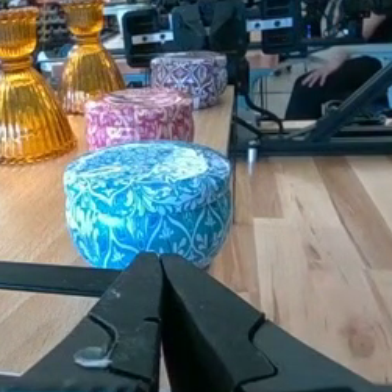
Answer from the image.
> Determine whether the blue holder @ (150, 205) or the surface at (319, 322) is closer to the camera.
A. the surface at (319, 322)
B. the blue holder @ (150, 205)
B
> Please estimate how far the surface at (24, 89) lies from the blue holder @ (150, 205).
A. 5.7 cm
B. 10.6 cm
C. 19.7 cm
C
> Compute the depth of the surface at (240, 241) in camera coordinates.
A. 251.6 cm
B. 114.5 cm
C. 52.1 cm
D. 23.7 cm
C
> How far off is the surface at (13, 30) from whoever took this picture?
A. 9.3 cm
B. 30.0 cm
C. 13.7 cm
D. 20.3 cm
B
> Find the depth of the surface at (310, 261).
A. 90.6 cm
B. 48.4 cm
B
